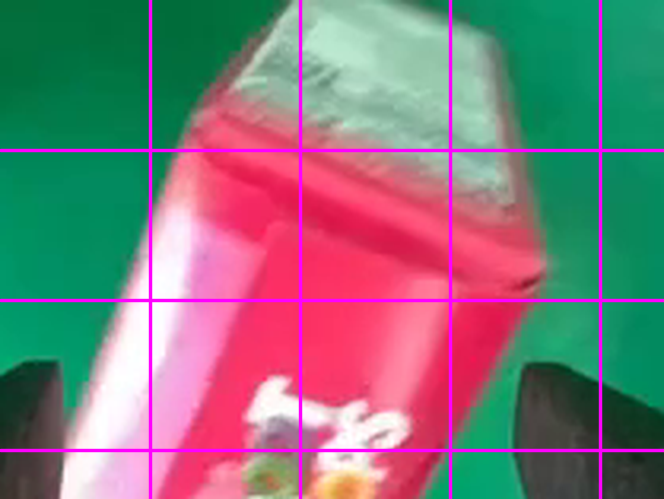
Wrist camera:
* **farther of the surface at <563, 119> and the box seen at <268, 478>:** the surface at <563, 119>
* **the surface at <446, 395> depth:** 11.3 cm
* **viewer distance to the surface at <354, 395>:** 11.3 cm
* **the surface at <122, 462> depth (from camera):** 11.8 cm
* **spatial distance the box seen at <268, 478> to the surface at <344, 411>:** 1.2 cm
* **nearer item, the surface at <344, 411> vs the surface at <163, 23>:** the surface at <344, 411>
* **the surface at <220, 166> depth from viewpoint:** 10.8 cm
